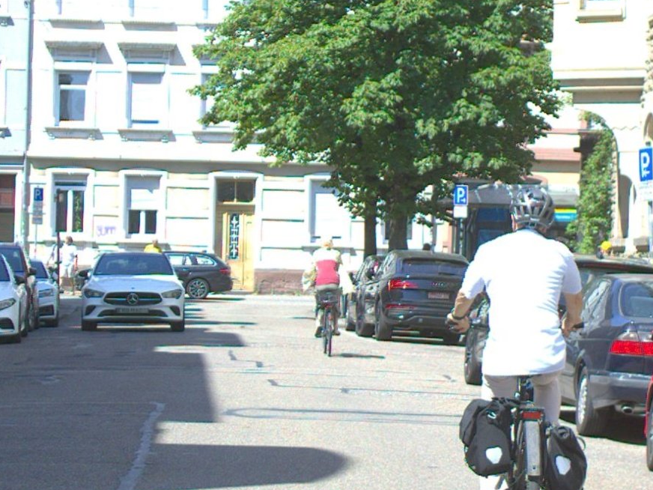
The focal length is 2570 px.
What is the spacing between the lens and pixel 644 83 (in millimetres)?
44097

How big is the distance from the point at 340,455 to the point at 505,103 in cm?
3614

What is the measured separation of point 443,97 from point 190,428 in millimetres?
34280

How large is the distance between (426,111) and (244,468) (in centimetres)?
3791

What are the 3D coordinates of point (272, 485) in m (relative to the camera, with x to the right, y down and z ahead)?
(-0.35, 1.54, 16.56)

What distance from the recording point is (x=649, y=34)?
43954 millimetres

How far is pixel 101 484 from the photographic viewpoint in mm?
16466

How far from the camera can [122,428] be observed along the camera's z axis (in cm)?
2118

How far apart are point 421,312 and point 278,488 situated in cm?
2836

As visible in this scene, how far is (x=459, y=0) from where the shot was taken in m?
54.4

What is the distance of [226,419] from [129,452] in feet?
12.2

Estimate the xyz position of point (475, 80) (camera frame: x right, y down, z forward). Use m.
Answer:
(3.17, -3.48, 54.80)

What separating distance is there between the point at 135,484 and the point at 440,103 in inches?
1531

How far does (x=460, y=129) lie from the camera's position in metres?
54.4

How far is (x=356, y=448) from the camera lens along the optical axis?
19.6 meters

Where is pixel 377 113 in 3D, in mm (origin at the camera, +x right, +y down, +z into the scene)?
(1077, -2729, 53691)

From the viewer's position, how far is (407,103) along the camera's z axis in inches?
2114

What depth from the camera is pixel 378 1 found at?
55733mm
